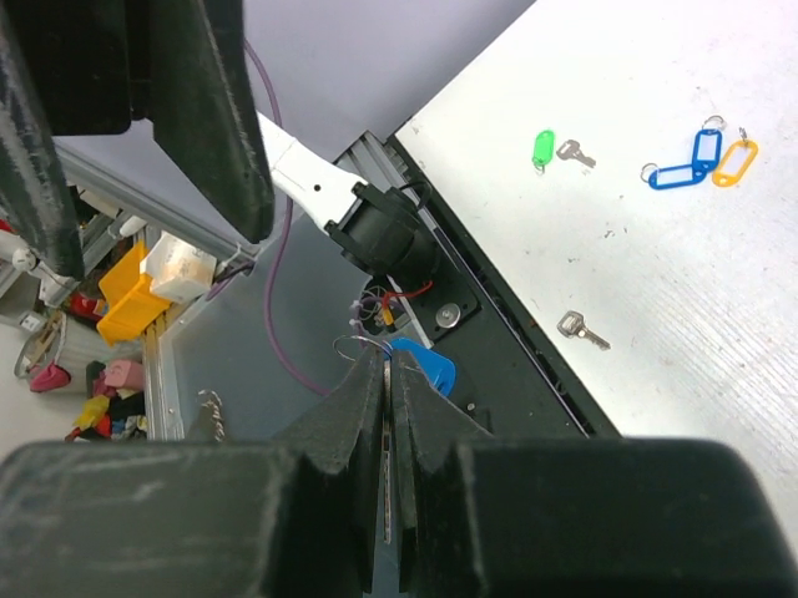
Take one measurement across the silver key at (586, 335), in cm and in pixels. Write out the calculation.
Actual size ≈ 4.9 cm
Edge pixels: (564, 318), (605, 349)
Size in pixels = √((605 - 564)² + (349 - 318)²) = 51 px
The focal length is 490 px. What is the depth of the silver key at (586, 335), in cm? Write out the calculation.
Depth = focal length × actual size / size in pixels = 490 × 4.9 / 51 = 47.1 cm
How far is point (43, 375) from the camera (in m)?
2.332
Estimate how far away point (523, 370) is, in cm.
48.0
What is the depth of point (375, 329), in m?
0.606
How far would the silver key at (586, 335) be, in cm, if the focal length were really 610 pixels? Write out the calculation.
Depth = focal length × actual size / size in pixels = 610 × 4.9 / 51 = 58.6 cm
